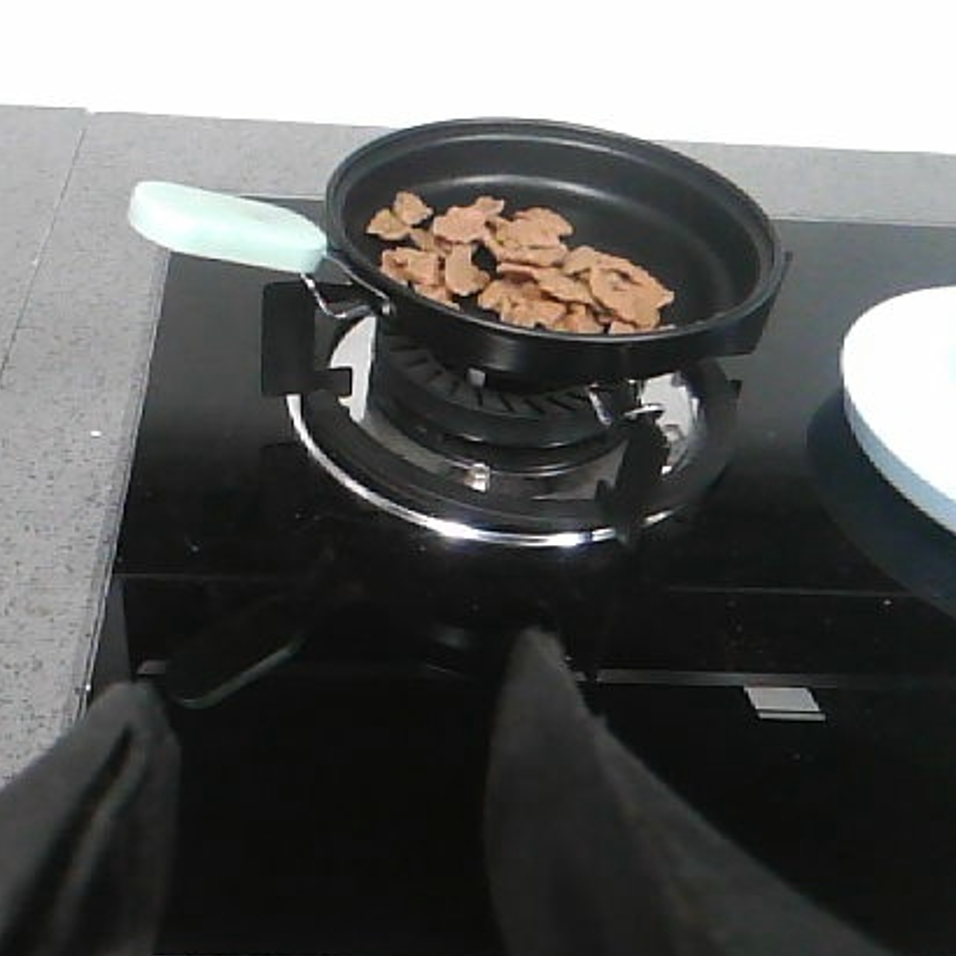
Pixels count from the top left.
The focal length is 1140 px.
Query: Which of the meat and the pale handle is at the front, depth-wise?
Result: It's the pale handle.
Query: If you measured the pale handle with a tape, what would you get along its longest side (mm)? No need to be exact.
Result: Around 61 millimeters long.
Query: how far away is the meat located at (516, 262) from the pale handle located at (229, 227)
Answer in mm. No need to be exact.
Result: Close to 126 millimeters.
